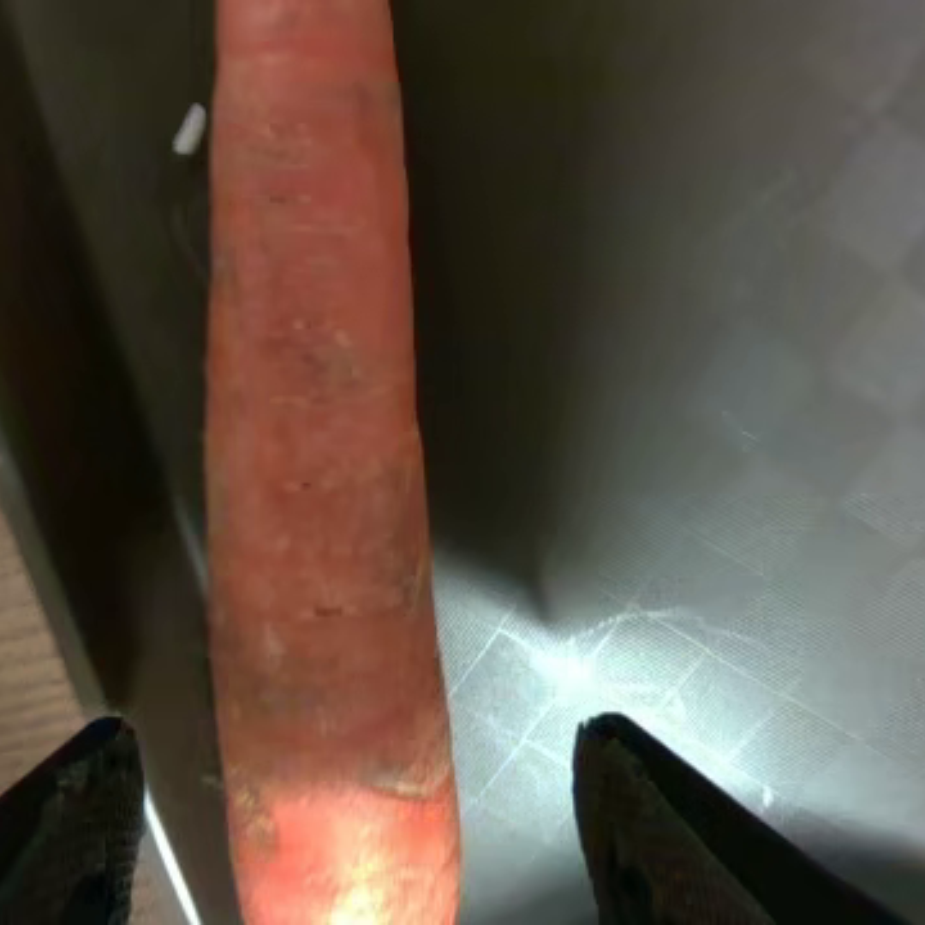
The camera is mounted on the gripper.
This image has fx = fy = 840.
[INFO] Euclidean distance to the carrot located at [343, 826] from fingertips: 0.007 meters
